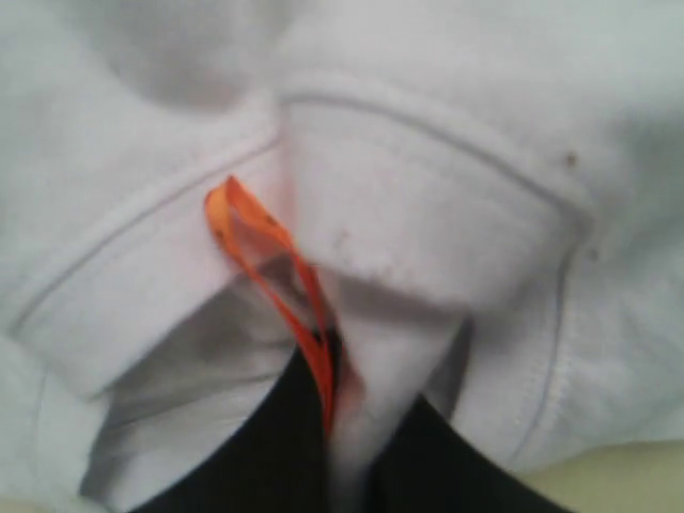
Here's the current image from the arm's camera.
A string stretched from the point at (297,434) to the point at (226,454) would measure 11 mm.
A string stretched from the point at (478,455) to the point at (516,496) would measure 11 mm.
A string stretched from the point at (168,169) to the point at (421,441) would measure 67 mm.
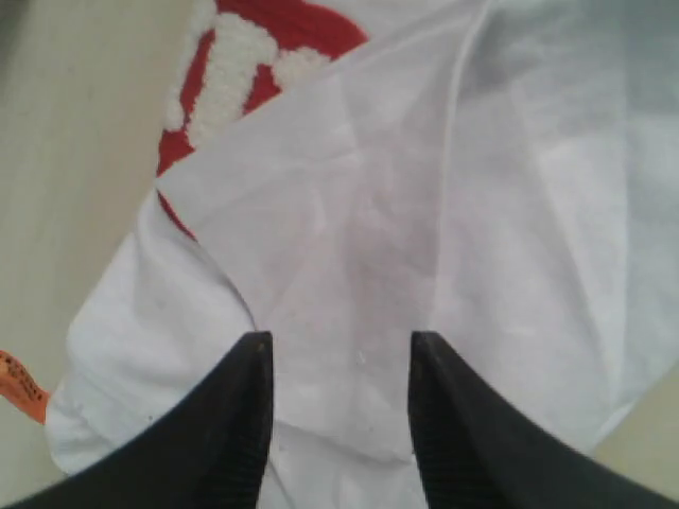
A string stretched from the point at (359,170) to the white T-shirt at (349,233) would measure 21 mm.
A string stretched from the point at (195,176) to the point at (621,228) would measure 123 mm.
A string stretched from the point at (268,56) to the point at (538,233) would measure 91 mm.
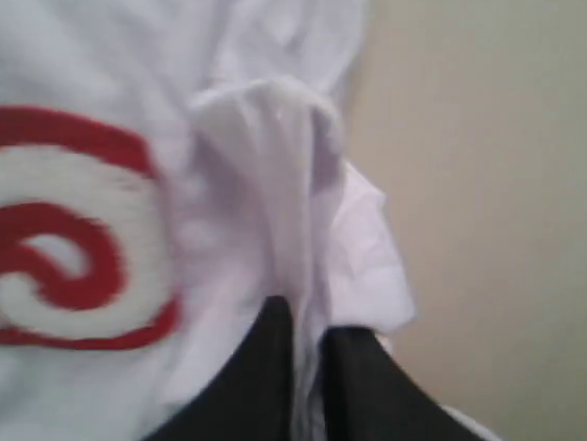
A string stretched from the point at (183,170) to the point at (249,73) would measure 34 mm.
A string stretched from the point at (427,0) to the point at (140,73) would measure 84 mm.
A string stretched from the point at (332,10) to the point at (104,358) would measure 127 mm.
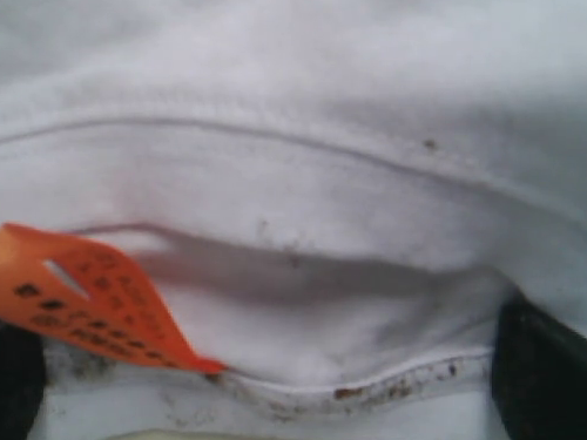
A string stretched from the point at (210,114) to the point at (376,212) would measure 33 mm.
A string stretched from the point at (175,237) to the point at (432,222) would measure 45 mm.
A string stretched from the point at (456,13) to the point at (147,133) would measure 52 mm.
